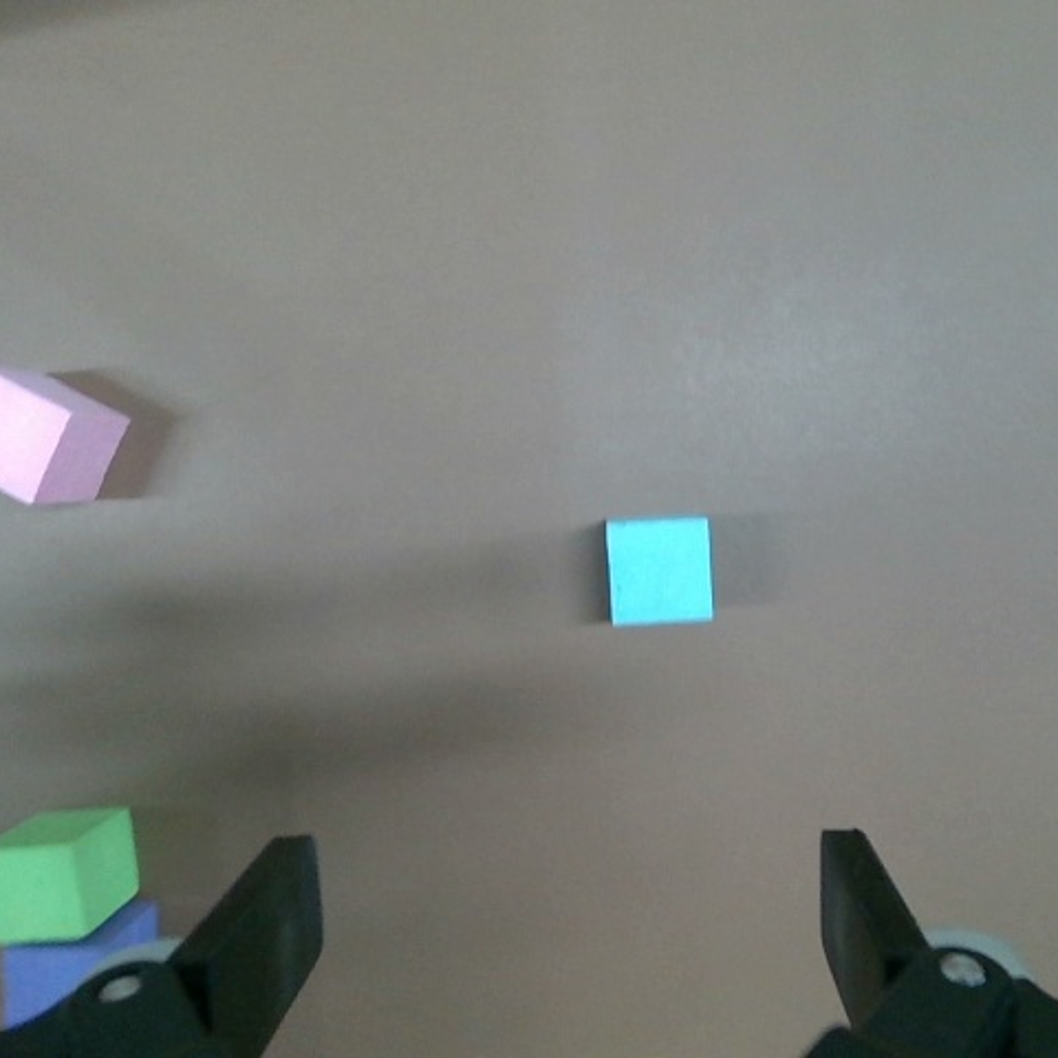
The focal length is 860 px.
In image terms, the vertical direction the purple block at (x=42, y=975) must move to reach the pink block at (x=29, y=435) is up.
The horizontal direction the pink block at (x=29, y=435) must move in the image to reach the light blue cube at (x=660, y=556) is right.
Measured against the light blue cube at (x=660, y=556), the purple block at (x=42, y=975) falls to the left in the image.
